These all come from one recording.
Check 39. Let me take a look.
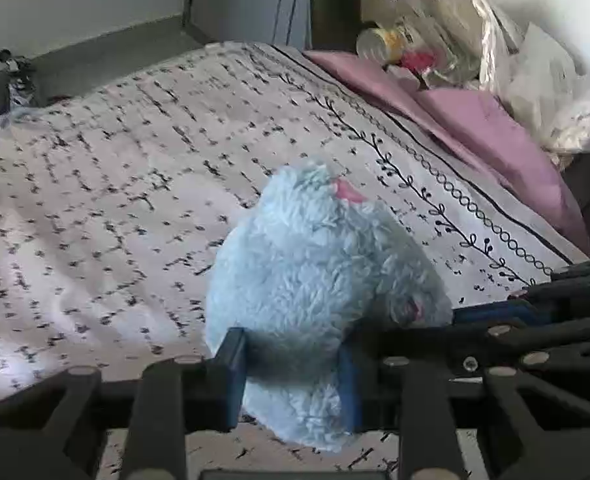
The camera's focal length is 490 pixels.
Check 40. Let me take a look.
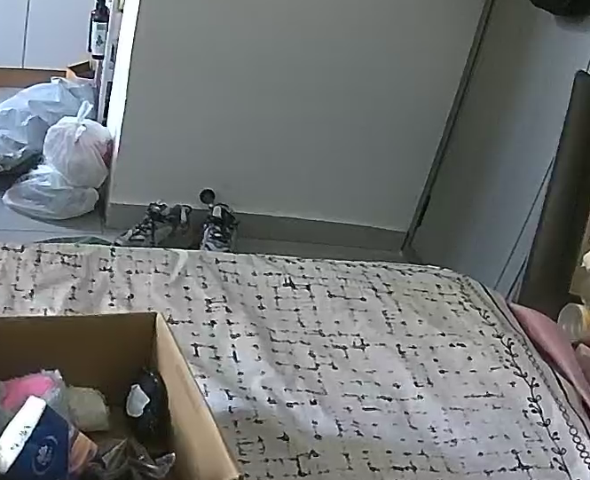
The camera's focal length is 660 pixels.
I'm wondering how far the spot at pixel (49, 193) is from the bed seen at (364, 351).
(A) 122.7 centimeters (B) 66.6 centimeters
(A)
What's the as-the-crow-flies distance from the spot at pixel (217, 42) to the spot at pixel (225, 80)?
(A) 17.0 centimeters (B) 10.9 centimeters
(B)
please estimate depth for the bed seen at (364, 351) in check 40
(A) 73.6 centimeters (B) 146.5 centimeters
(A)
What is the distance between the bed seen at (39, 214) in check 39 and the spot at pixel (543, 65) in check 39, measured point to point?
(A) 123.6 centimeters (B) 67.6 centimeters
(B)
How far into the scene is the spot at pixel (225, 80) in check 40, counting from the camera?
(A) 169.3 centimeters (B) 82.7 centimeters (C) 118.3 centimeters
(A)
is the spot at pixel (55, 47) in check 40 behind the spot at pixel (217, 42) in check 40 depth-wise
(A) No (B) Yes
(B)
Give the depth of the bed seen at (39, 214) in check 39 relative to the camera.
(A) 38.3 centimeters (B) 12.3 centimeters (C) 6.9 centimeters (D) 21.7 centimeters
(A)
